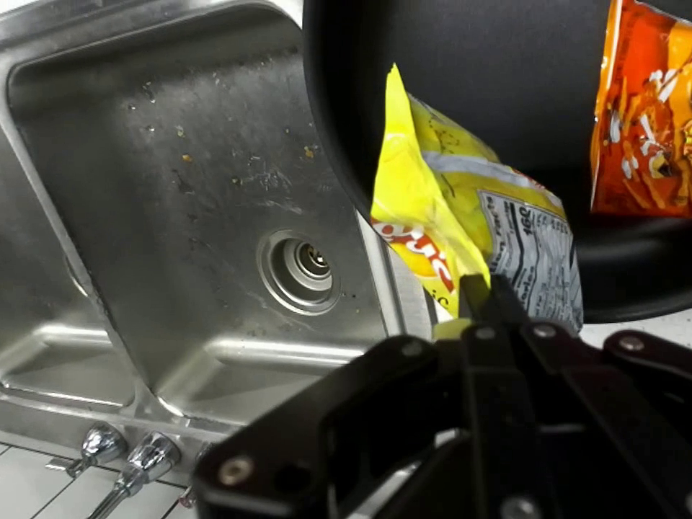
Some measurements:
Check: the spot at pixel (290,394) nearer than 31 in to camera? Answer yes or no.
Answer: yes
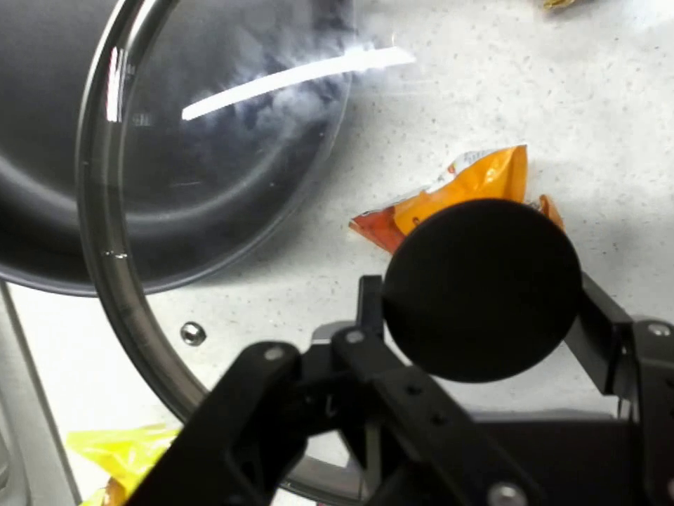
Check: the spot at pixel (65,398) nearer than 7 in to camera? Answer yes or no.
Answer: no
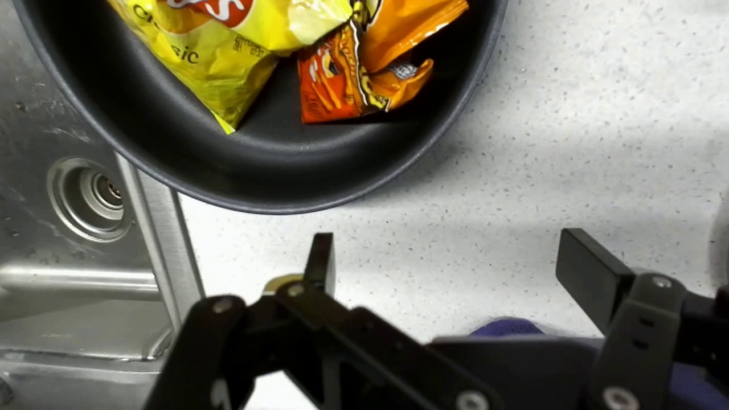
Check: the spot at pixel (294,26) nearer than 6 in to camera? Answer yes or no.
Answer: no
